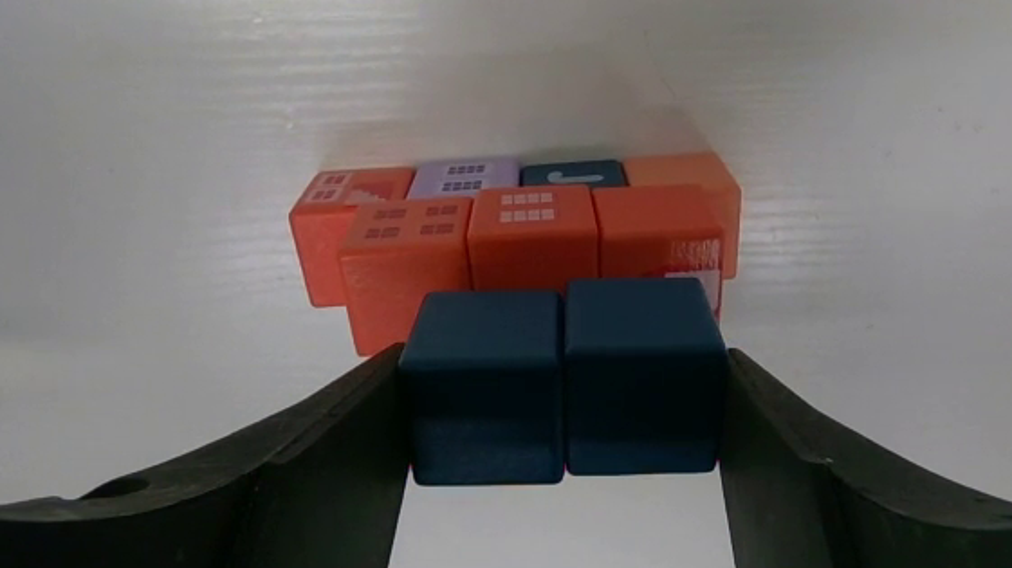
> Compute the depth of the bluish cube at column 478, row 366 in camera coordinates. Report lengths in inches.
around 5.0 inches
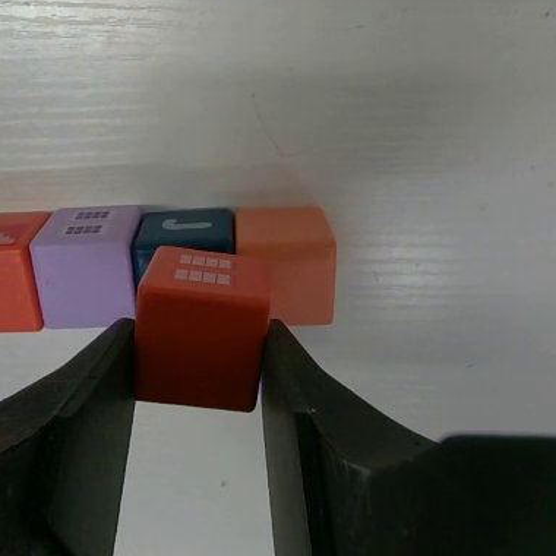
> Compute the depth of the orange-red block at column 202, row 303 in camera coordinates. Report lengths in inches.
around 5.0 inches
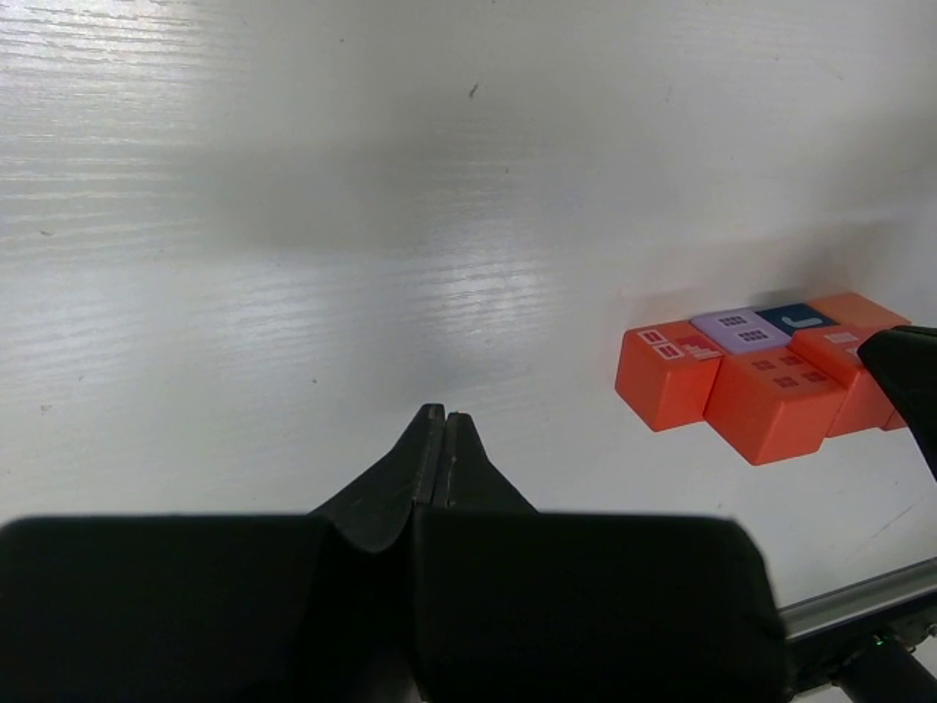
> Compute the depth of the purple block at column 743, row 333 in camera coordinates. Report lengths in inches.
around 8.9 inches
